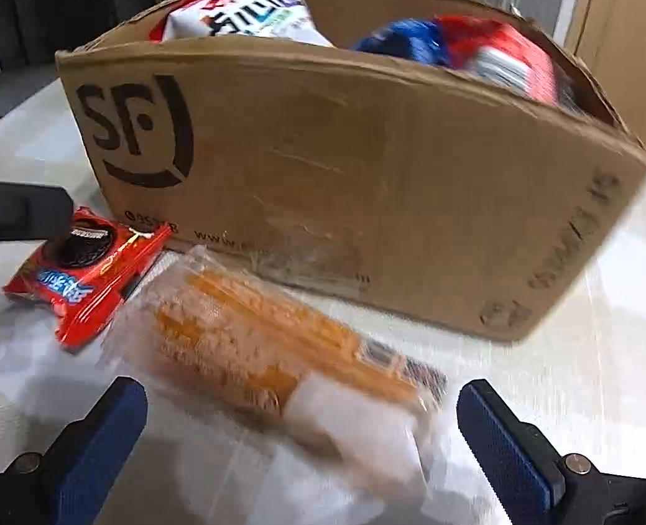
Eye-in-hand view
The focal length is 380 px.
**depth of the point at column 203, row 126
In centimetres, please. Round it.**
about 13cm

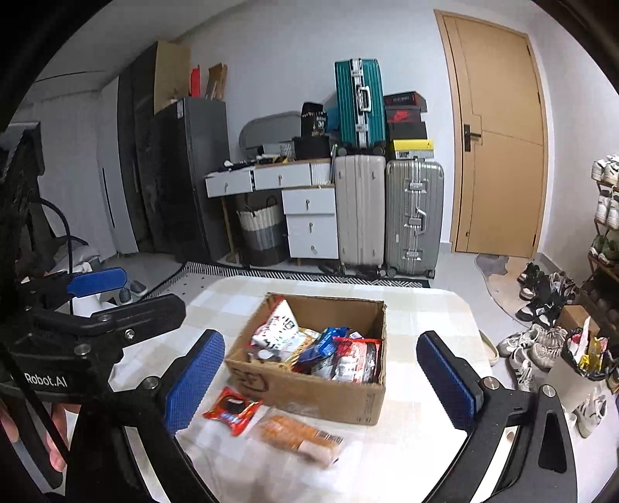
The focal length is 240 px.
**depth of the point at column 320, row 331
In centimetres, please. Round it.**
about 44cm

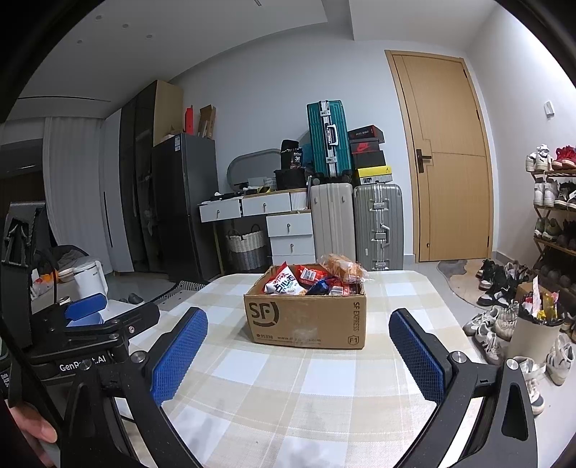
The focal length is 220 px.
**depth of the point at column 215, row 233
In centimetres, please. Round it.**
about 232cm

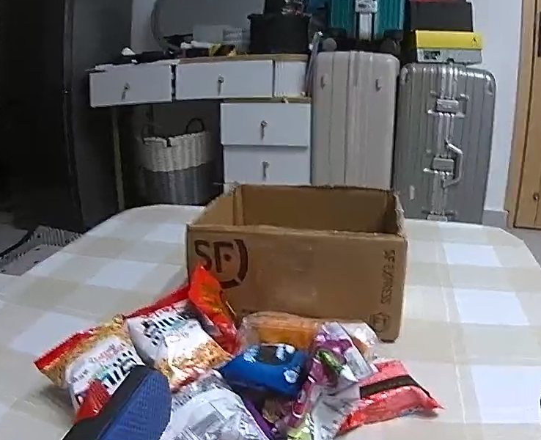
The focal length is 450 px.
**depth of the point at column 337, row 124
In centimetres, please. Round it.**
about 208cm

